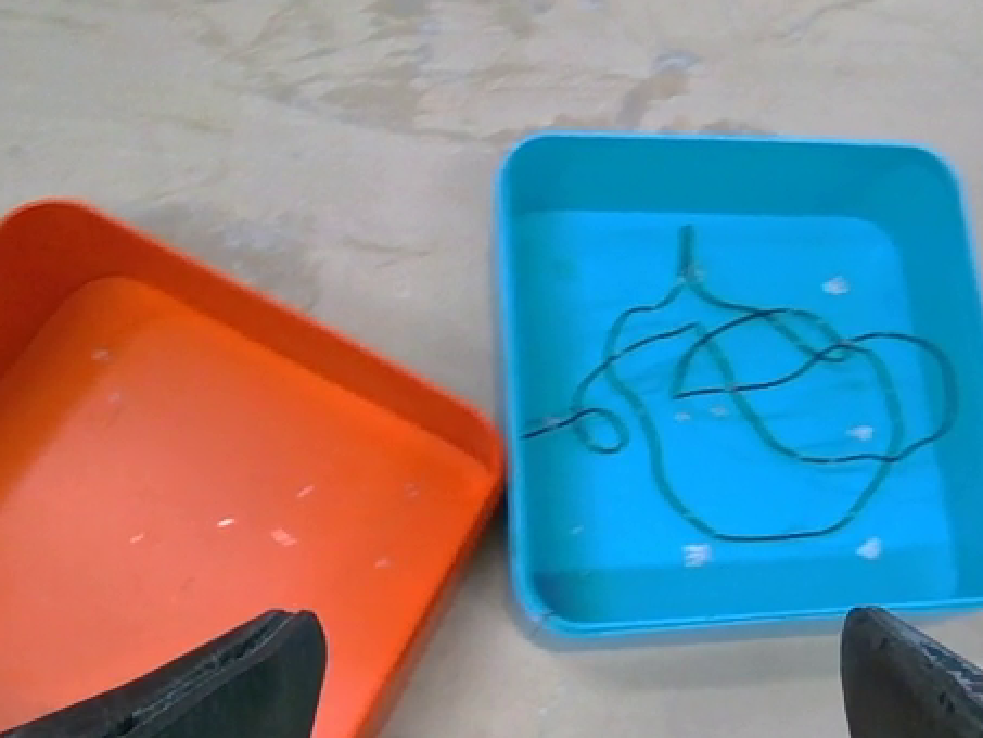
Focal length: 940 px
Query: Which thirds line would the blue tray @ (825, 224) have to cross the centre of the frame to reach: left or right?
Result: left
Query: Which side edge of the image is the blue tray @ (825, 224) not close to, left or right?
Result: left
